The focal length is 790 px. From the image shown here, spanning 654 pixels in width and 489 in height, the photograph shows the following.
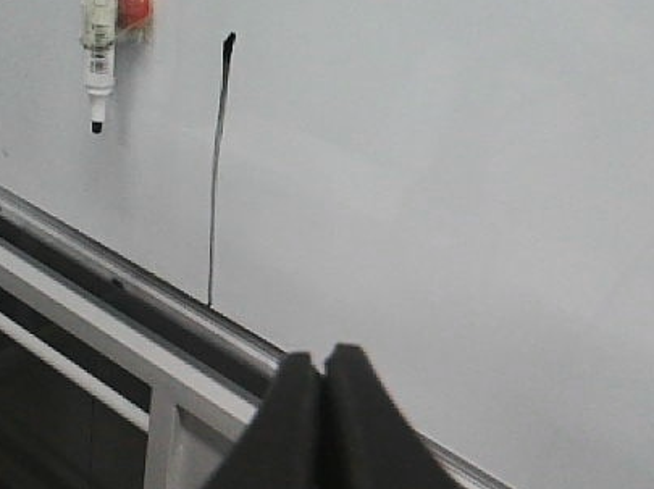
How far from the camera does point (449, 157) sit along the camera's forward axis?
314 mm

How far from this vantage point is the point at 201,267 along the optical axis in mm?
421

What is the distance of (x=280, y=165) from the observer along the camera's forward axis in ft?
1.197

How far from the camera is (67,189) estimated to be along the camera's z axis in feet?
1.517

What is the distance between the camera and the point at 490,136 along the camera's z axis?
30.1 centimetres

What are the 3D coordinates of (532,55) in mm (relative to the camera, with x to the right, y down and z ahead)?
(74, -68, 281)

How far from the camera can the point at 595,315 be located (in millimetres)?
305

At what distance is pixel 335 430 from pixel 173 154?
328 millimetres

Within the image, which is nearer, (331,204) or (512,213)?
(512,213)

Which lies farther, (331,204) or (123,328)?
(123,328)

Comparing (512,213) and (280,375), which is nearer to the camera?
(280,375)

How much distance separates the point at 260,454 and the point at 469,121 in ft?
0.783

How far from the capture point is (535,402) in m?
0.334

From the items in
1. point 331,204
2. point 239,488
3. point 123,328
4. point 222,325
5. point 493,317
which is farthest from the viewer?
point 123,328

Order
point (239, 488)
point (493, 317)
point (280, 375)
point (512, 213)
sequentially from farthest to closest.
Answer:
1. point (493, 317)
2. point (512, 213)
3. point (280, 375)
4. point (239, 488)

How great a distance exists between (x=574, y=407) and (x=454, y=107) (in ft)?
0.428

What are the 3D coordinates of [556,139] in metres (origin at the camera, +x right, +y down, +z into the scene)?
(0.084, -0.038, 0.288)

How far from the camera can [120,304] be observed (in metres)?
0.482

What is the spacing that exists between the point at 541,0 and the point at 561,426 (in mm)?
172

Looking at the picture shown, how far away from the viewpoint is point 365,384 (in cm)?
10.0

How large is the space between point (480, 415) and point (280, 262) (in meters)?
0.117

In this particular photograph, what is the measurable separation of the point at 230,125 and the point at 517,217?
145 millimetres

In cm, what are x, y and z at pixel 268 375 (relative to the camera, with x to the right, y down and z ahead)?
(-3.0, 6.8, 41.8)
